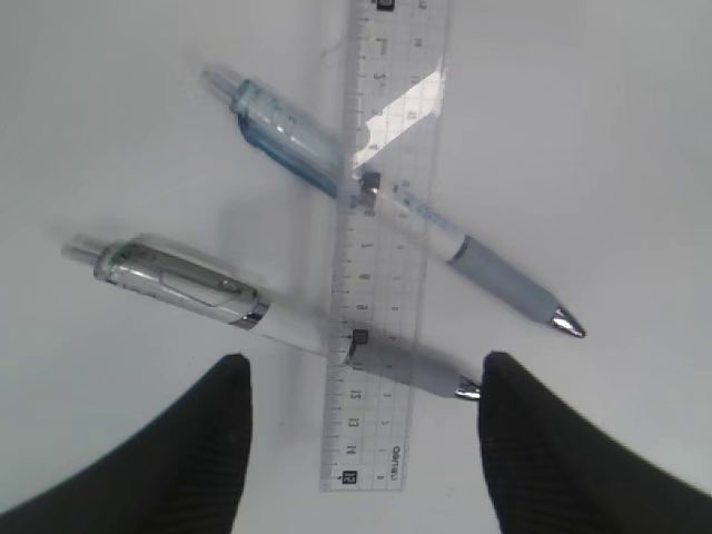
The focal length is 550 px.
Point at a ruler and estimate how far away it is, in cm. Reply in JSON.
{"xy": [396, 38], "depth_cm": 16.4}
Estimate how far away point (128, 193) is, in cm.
17.1
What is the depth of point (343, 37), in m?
0.165
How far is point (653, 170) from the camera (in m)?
0.181
